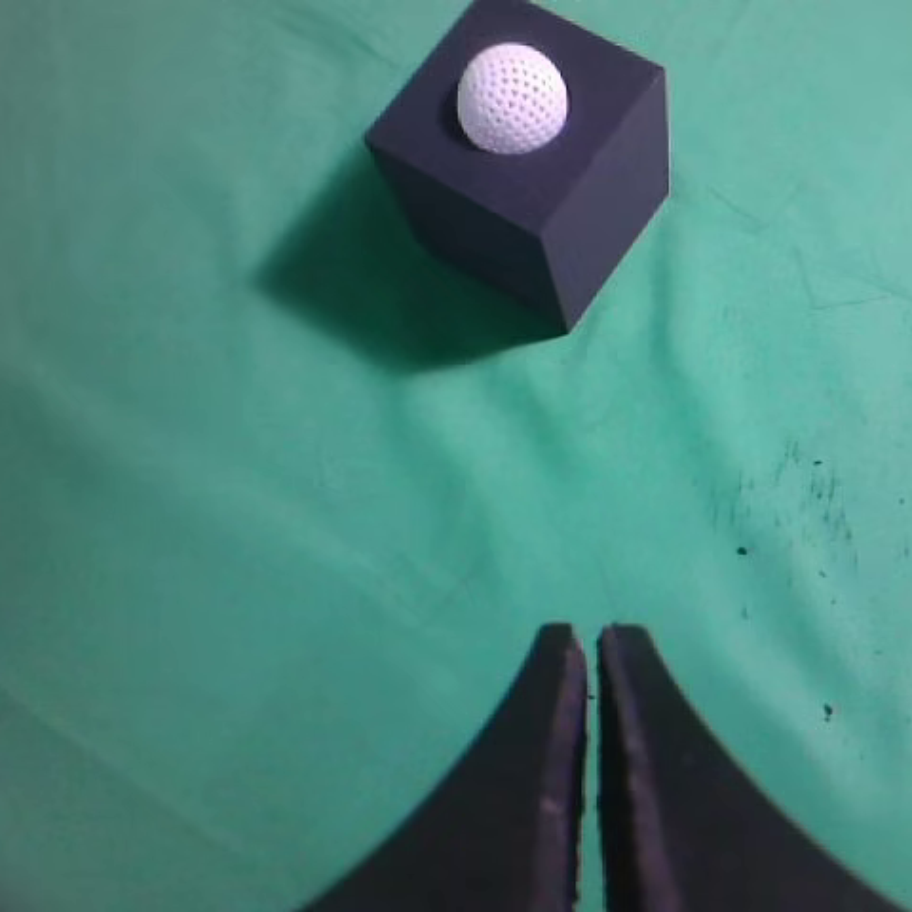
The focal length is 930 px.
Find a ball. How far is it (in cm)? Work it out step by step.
Position in the image: (513, 97)
Opposite edges: (512, 42), (512, 154)
Size in the image = 154 − 42 = 112 px
Physical size ≈ 4.1 cm
Distance from the camera = focal length × physical size / size in the image = 930 × 4.1 / 112 = 34.0 cm
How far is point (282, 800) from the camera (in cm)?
35.1
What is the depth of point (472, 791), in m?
0.08
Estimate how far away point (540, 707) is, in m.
0.09
